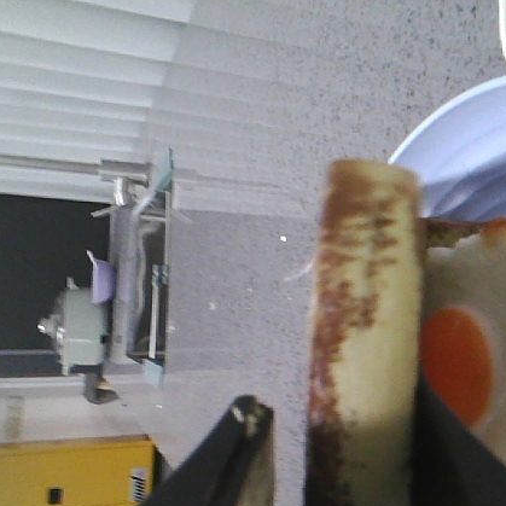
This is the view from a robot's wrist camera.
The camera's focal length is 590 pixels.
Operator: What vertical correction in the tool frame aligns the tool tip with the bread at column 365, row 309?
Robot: up: 1.2 in
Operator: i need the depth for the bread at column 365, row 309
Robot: approximately 3.9 in
